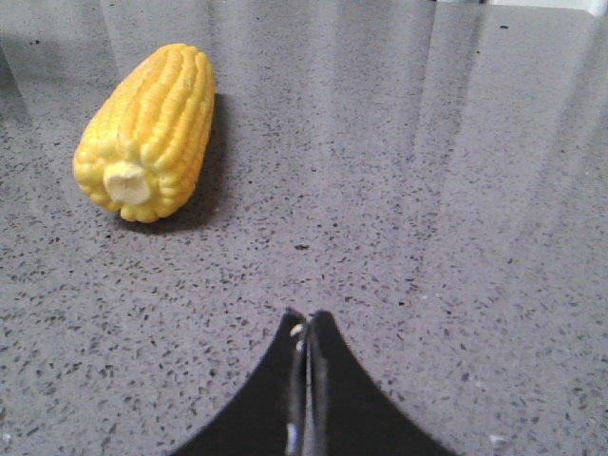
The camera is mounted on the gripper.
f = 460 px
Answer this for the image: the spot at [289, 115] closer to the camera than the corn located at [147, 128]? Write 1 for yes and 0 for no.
0

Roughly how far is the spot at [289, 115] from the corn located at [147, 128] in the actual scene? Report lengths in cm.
13.6

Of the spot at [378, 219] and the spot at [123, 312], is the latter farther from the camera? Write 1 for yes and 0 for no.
0

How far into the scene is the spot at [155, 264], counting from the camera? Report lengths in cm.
19.4

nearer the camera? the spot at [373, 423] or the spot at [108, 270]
spot at [373, 423]

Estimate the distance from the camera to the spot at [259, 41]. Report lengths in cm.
44.1

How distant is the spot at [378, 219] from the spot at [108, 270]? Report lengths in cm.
12.2

